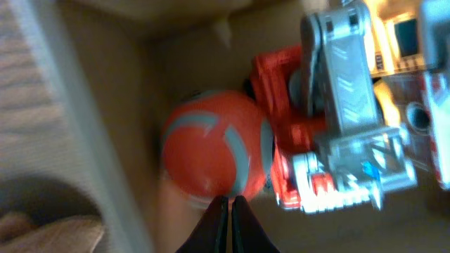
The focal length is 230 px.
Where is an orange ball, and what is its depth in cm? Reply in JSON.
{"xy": [218, 137], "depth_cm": 9.7}
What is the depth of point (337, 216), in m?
0.177
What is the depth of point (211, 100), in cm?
10.4
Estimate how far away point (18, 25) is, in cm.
15.3
